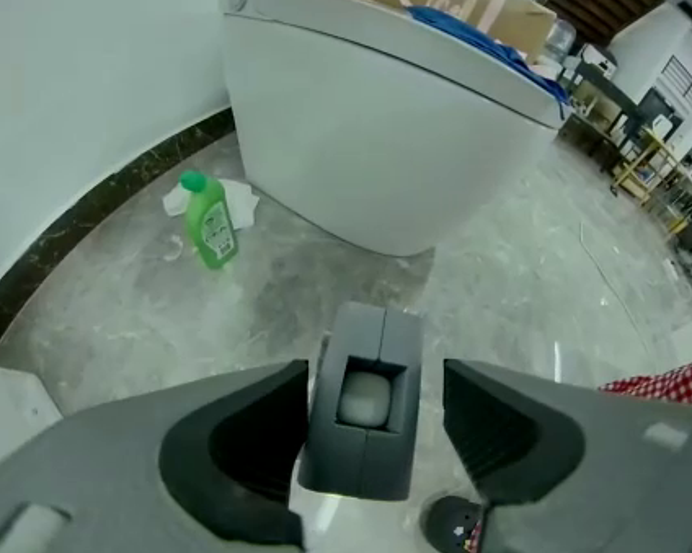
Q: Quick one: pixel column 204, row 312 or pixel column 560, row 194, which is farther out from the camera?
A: Pixel column 560, row 194.
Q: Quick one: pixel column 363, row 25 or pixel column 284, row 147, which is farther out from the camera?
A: Pixel column 284, row 147.
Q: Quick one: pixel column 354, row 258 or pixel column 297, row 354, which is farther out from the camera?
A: Pixel column 354, row 258.
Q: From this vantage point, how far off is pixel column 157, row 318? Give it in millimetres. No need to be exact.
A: 458 mm.
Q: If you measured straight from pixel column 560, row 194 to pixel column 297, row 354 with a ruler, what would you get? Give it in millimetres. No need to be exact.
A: 1565 mm.
